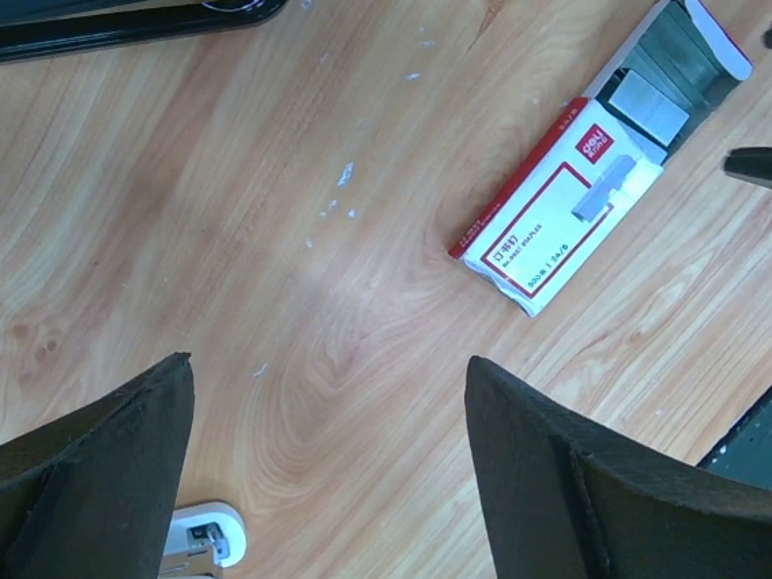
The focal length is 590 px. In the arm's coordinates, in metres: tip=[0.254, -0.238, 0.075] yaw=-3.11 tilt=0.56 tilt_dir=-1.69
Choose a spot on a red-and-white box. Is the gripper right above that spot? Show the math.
Red-and-white box: at (592, 166)
Going straight down, the gripper lands at: (310, 285)
Gap right in the image ≈ 0.093 m
Gap up in the image ≈ 0.044 m
Image right, in the arm's axes = (cos(yaw), sin(yaw)) = (cos(-3.11), sin(-3.11)) = (-1.000, -0.032)
Image up, in the arm's axes = (-sin(yaw), cos(yaw)) = (0.032, -1.000)
Move = gap right × image right + gap up × image up = 0.093 × (-1.000, -0.032) + 0.044 × (0.032, -1.000) = (-0.092, -0.047) m
Target = tip + move = (0.254, -0.238) + (-0.092, -0.047) = (0.162, -0.285) m
Length of the move = √((-0.092)² + (-0.047)²) = 0.103 m
Lined up (within 0.02 m)? 0.103 ≥ 0.02, so no
